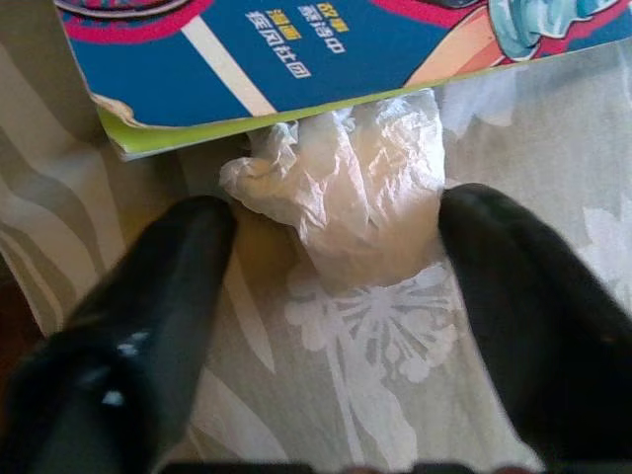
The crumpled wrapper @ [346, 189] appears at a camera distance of 9.0 centimeters.
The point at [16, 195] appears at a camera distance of 9.2 centimeters.
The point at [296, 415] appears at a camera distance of 10.7 centimeters.
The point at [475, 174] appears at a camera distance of 12.8 centimeters.
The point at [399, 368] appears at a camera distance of 11.4 centimeters.
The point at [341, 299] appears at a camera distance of 11.0 centimeters.
